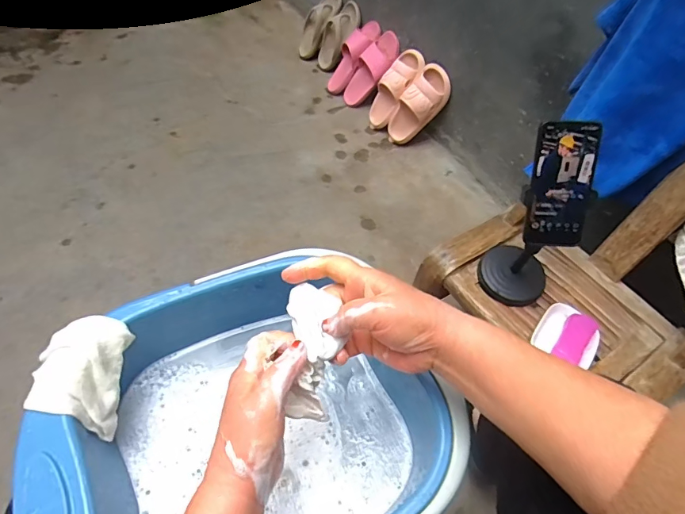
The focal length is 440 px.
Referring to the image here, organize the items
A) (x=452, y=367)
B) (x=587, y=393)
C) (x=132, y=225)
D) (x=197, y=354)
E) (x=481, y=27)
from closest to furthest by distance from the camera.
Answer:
(x=587, y=393) < (x=452, y=367) < (x=197, y=354) < (x=481, y=27) < (x=132, y=225)

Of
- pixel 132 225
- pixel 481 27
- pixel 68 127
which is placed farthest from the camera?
pixel 68 127

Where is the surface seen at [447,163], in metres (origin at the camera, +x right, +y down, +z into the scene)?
(0.312, -0.279, 1.319)

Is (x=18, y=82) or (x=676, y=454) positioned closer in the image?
(x=676, y=454)

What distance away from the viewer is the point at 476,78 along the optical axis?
3.694 ft

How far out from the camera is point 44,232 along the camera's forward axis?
1115 mm

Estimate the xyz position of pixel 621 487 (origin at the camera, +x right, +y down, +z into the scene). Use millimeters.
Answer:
(176, 145, 280)

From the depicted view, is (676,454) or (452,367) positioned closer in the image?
(676,454)

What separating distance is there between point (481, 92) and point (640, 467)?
1031 millimetres

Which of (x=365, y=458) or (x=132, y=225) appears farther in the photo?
(x=132, y=225)

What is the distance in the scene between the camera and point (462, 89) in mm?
1186

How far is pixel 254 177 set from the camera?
4.064 ft

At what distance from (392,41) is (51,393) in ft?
4.247

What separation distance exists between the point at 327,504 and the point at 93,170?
3.740 feet

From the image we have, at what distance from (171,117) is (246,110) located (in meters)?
0.235

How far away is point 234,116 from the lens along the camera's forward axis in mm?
1412

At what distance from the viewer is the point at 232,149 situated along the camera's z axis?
1333 mm

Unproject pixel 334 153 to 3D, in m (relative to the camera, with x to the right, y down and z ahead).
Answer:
(-0.022, -0.308, 1.324)

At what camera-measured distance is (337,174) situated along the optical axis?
4.215 feet

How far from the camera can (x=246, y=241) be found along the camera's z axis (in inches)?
43.07

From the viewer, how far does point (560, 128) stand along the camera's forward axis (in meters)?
0.570

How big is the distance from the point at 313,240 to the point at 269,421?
798mm

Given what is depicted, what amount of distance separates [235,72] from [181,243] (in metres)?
0.728
